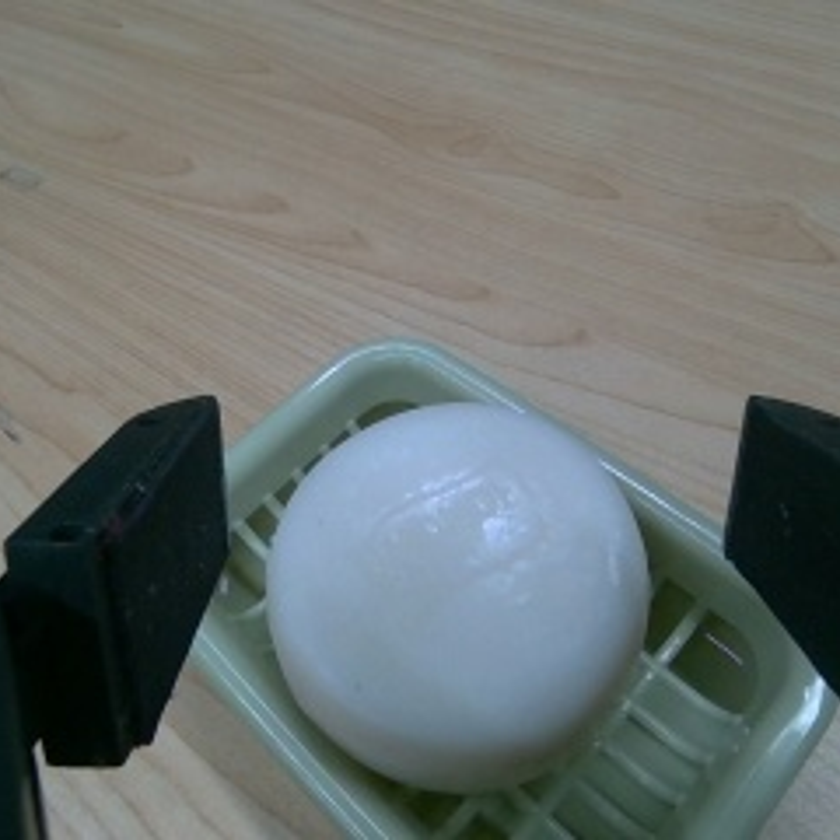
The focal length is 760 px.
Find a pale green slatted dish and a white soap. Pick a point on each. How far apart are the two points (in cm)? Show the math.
Pale green slatted dish: pixel (687, 764), depth ≈ 13.2 cm
White soap: pixel (460, 568), depth ≈ 12.3 cm
Offset in the image plane ≈ 5.4 cm
Depth offset = 13.2 - 12.3 = 0.9 cm
Straight-line distance = √(offset in the image plane² + depth offset²) = √(5.4² + 0.9²) = 5.5 cm
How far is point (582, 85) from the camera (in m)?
0.283
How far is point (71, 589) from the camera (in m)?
0.066
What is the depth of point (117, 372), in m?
0.231
